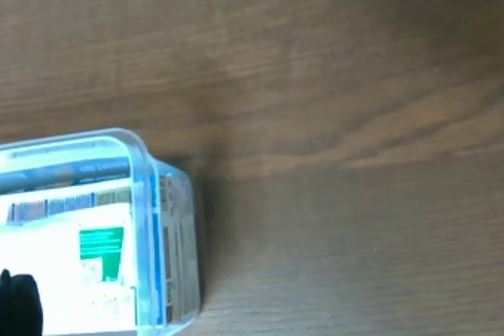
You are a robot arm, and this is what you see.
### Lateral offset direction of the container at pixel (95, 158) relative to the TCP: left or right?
left

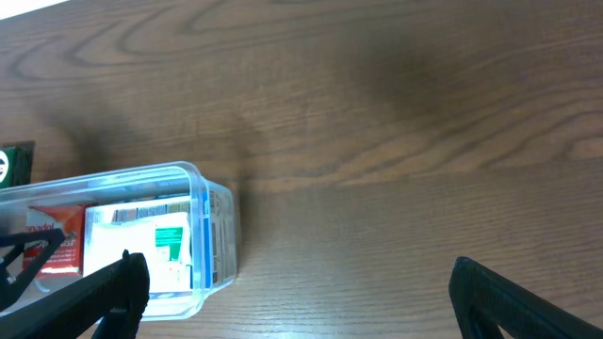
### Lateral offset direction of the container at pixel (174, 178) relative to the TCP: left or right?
left

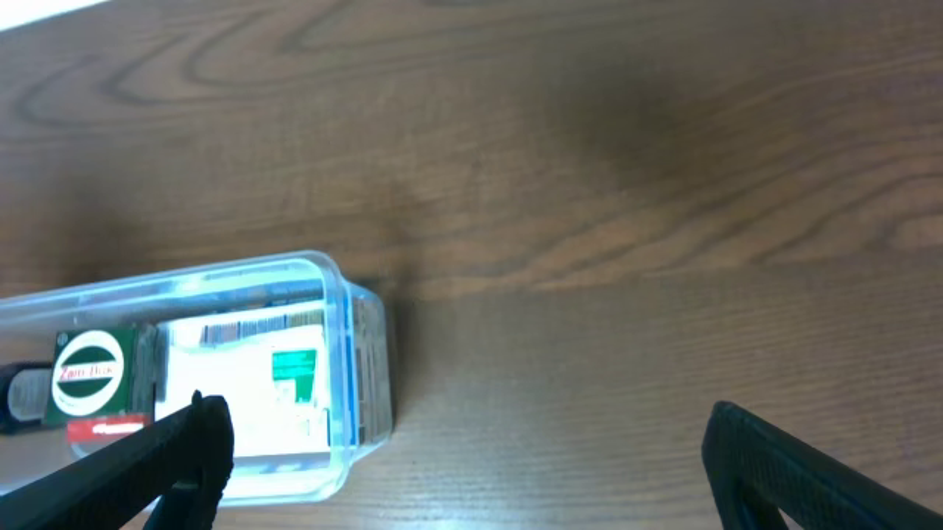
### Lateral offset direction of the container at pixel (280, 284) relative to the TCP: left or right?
left

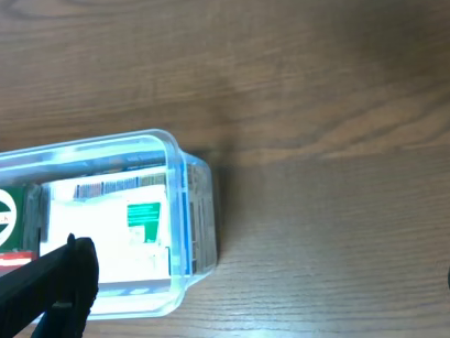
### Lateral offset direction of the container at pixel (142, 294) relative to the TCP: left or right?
left

